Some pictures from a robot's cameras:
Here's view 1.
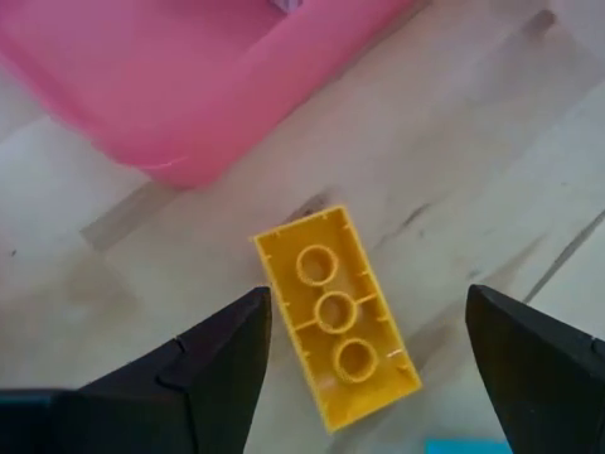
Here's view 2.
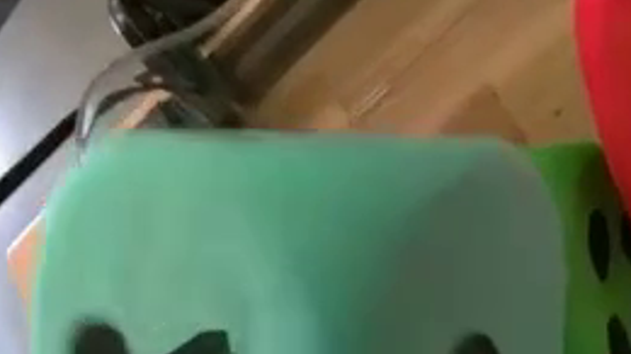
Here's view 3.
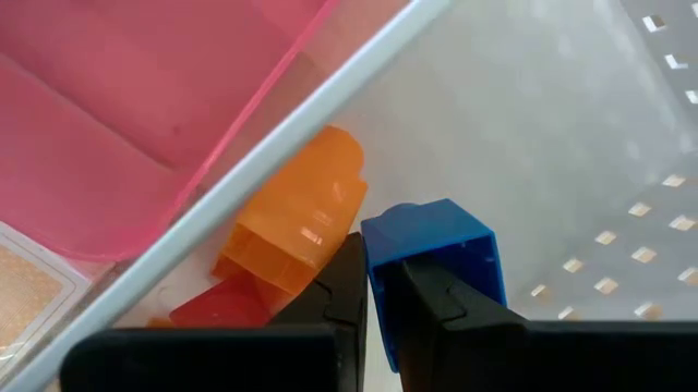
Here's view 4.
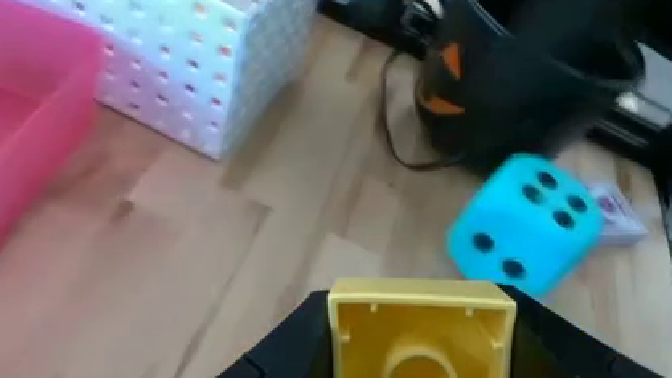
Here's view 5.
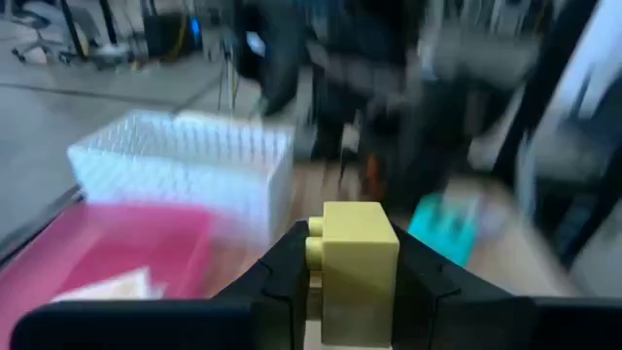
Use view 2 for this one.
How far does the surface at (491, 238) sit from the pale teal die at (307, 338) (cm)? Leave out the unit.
3.9
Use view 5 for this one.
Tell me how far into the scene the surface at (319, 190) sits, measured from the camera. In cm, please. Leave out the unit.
59.4
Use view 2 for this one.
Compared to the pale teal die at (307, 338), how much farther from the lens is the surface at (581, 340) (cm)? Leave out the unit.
5.7
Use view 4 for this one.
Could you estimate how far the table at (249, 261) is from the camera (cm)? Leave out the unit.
34.3
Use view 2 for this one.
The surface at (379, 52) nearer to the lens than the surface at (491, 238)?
no
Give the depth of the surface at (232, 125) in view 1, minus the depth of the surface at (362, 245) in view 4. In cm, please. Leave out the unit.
-25.9
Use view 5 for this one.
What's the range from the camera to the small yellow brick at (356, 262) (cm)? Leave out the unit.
8.0
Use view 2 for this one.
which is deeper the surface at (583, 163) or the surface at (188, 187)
surface at (583, 163)
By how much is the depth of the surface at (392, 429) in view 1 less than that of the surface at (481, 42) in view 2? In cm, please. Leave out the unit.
12.3
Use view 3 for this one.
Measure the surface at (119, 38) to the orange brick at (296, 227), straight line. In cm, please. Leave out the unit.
10.9
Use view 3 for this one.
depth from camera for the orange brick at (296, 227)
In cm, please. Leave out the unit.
10.1
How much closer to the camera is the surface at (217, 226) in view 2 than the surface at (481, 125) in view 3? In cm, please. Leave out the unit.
3.9
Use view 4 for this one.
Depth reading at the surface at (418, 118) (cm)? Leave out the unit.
48.4
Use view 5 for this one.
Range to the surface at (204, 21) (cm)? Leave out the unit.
440.7
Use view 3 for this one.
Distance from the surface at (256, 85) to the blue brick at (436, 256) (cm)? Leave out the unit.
10.3
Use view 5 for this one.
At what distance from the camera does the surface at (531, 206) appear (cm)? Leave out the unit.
57.1
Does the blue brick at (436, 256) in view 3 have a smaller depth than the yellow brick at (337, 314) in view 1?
yes
